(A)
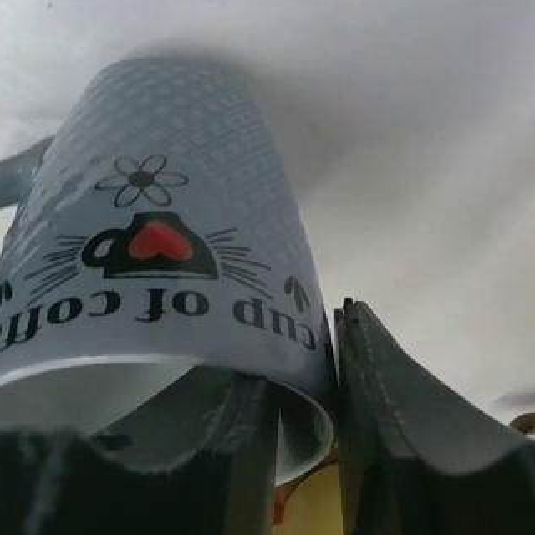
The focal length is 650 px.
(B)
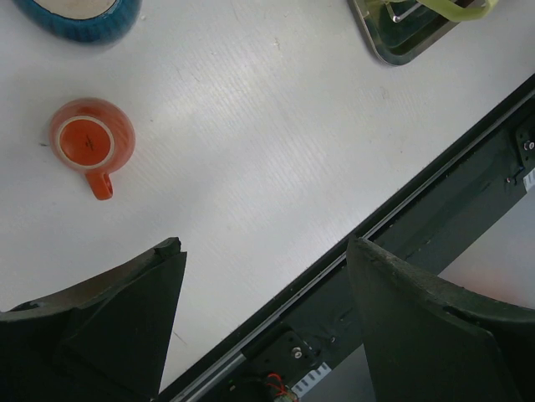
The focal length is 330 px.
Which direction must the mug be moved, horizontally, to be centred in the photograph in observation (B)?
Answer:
right
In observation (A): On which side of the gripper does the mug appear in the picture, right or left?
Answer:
left
